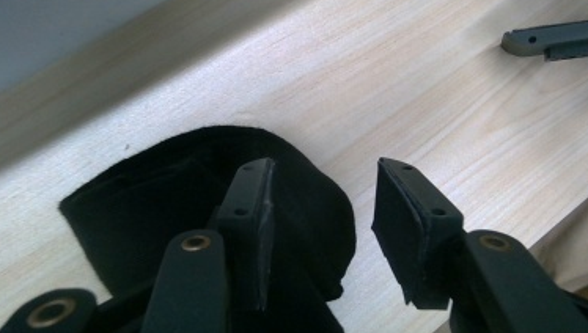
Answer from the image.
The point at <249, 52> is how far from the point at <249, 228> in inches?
3.9 in

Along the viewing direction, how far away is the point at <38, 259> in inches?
5.2 in

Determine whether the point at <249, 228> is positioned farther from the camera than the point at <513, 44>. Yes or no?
No

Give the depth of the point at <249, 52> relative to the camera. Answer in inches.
5.8 in

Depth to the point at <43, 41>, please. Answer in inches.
4.9 in

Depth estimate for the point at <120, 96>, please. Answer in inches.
5.4 in

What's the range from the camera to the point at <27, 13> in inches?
4.7 in

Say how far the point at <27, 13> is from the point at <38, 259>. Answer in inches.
3.7 in

